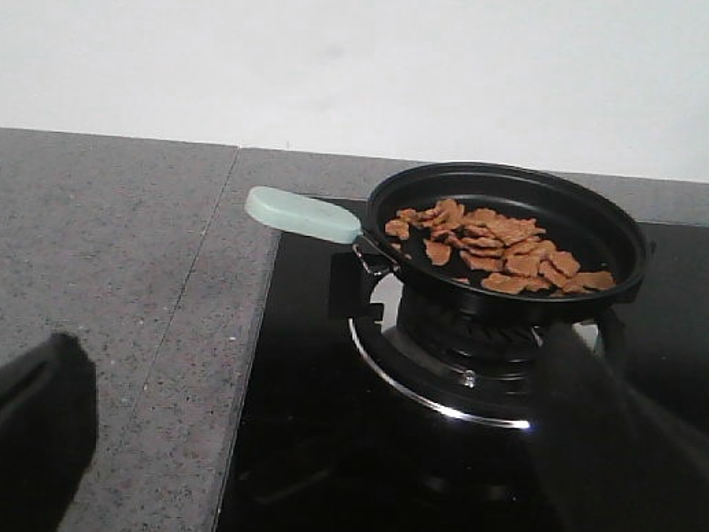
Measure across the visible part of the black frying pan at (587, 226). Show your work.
Actual size ≈ 22.2 cm
Opposite edges: (248, 199), (643, 271)
Size in the image = √((643 − 248)² + (271 − 199)²) = 402 px
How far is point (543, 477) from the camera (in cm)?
10.0
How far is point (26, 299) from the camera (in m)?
0.458
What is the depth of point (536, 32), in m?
0.611
